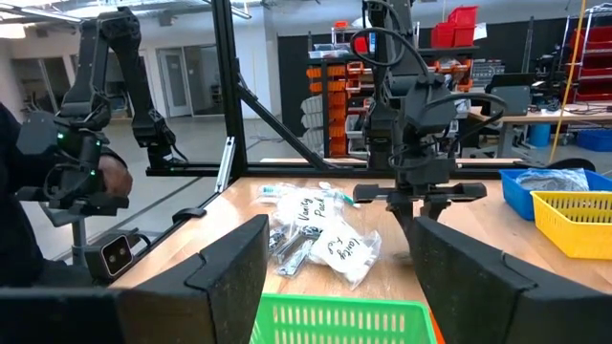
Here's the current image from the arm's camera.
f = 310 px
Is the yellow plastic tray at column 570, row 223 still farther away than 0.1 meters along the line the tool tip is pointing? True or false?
true
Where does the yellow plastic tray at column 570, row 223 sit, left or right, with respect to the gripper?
right
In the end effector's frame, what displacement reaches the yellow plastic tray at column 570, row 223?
0.318 meters to the right, 0.135 meters down and 0.238 meters forward
